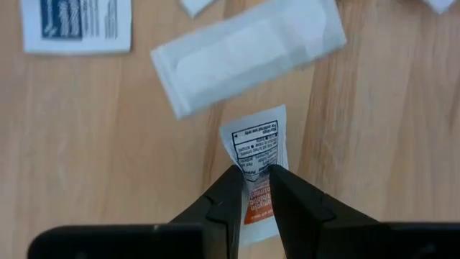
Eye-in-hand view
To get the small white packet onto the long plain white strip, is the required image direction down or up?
up

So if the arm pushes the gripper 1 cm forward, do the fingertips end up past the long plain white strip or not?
nope

